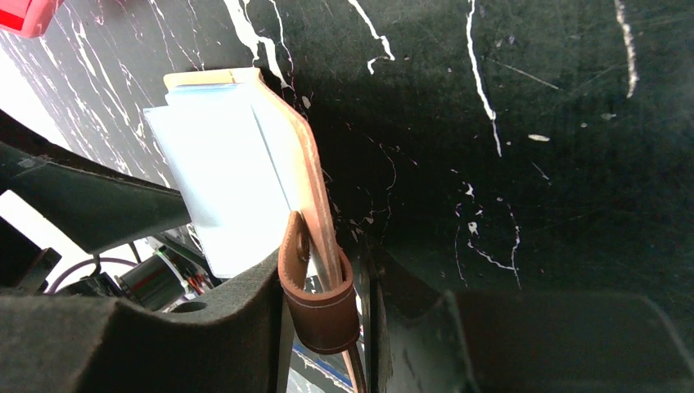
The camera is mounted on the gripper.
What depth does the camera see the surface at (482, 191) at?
About 0.101m
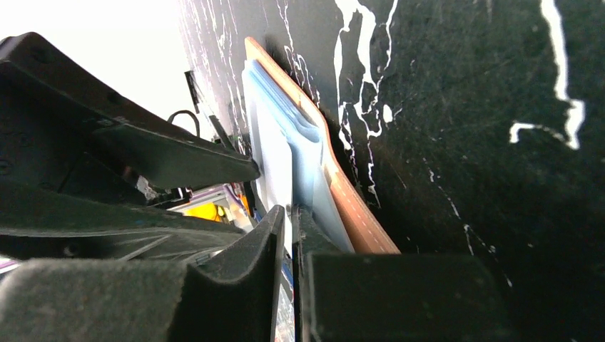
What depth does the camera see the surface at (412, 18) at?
About 0.065m
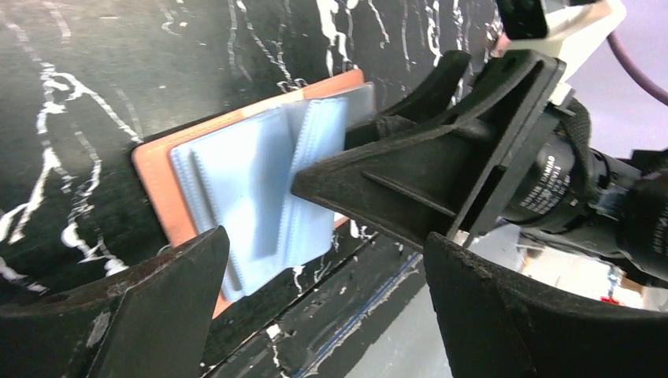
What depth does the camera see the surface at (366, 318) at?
About 0.331m
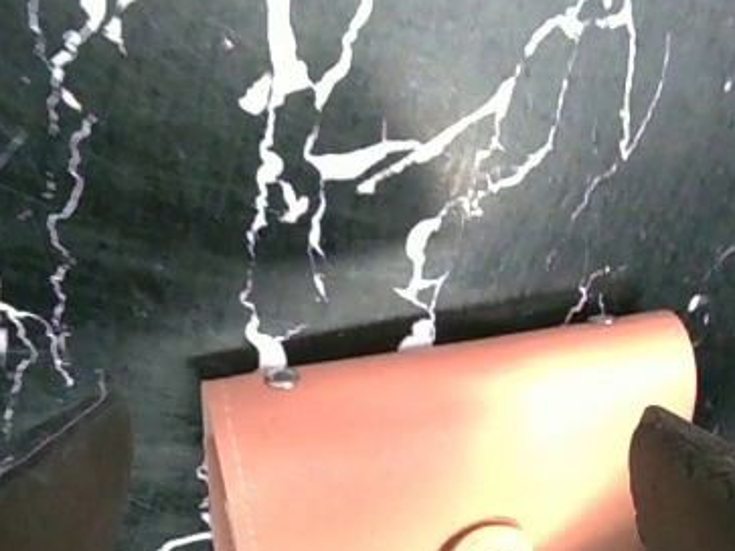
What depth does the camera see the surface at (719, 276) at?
About 0.208m
